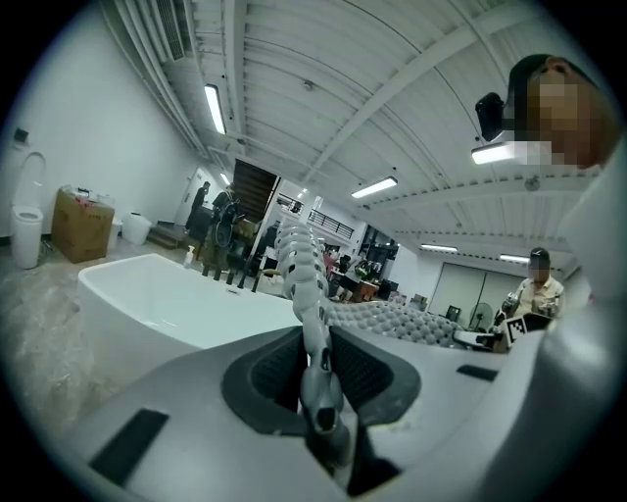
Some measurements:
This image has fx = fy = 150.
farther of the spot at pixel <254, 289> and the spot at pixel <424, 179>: The spot at pixel <424, 179>
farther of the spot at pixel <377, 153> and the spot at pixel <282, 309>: The spot at pixel <377, 153>
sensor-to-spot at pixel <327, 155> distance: 2.3 meters
